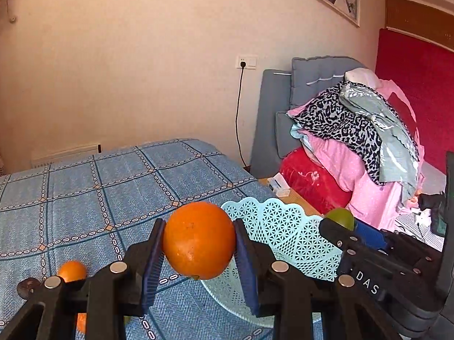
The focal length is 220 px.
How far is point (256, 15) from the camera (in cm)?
119.6
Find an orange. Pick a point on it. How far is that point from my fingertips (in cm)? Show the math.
Where the fingertips would meet: at (197, 227), depth ≈ 13.1 cm
Orange: at (198, 240), depth ≈ 9.6 cm
Ahead = object depth - fingertip depth = 9.6 - 13.1 = -3.5 cm
Right of the fingertips ≈ 0.1 cm
Down from the fingertips ≈ -0.3 cm
Straight-line distance = √(ahead² + right² + down²) = √((-3.5)² + 0.1² + (-0.3)²) = 3.5 cm
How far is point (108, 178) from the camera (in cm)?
46.8
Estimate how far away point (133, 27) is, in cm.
92.9
